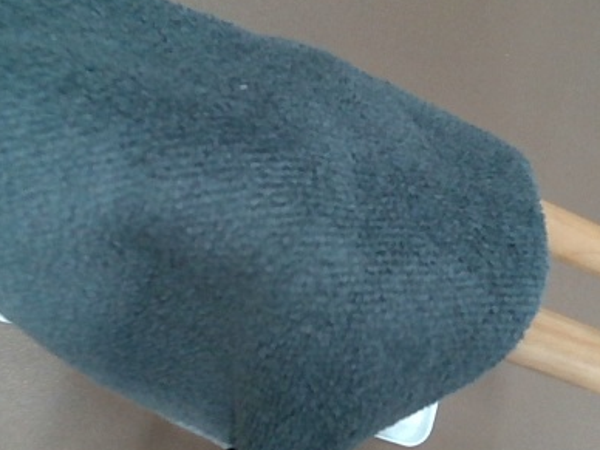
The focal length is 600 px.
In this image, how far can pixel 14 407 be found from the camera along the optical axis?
0.214 m

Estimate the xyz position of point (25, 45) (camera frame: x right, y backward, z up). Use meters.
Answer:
(-0.051, -0.112, 0.033)

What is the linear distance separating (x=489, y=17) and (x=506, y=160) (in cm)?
20.9

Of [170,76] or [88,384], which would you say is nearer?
[170,76]

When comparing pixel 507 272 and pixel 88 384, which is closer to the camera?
pixel 507 272

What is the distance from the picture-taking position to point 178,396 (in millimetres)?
125

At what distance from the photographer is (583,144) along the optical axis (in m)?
0.312

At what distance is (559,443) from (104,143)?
0.836ft

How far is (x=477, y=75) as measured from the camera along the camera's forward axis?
302 mm

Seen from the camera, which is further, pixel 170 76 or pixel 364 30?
pixel 364 30

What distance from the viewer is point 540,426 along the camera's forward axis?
27.2 centimetres

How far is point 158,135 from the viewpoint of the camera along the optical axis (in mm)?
109

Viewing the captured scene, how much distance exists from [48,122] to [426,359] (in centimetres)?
8.2

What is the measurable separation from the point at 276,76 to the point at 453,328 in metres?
0.061

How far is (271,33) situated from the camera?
274 mm

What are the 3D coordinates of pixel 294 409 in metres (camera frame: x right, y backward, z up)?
(-0.001, -0.115, -0.036)

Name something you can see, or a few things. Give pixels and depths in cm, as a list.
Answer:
- cloth (184,221): 10.7 cm

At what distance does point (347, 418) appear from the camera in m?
0.115
